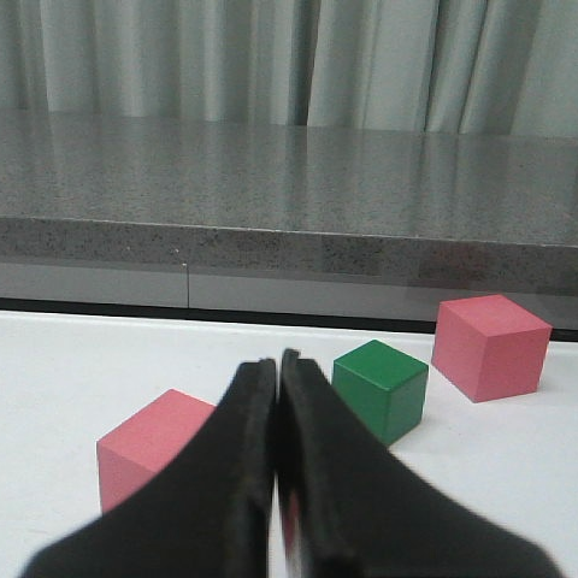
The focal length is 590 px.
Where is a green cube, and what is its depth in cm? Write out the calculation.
Location: (378, 379)
Endpoints: (356, 349), (419, 422)
Size in the image = √((419 − 356)² + (422 − 349)²) = 96 px
Real size ≈ 6.9 cm
Distance from the camera = focal length × real size / size in the image = 590 × 6.9 / 96 = 42.4 cm
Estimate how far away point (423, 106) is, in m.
1.126
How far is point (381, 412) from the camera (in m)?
0.394
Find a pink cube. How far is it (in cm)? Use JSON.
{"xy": [490, 342], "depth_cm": 44.1}
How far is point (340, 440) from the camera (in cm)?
8.6
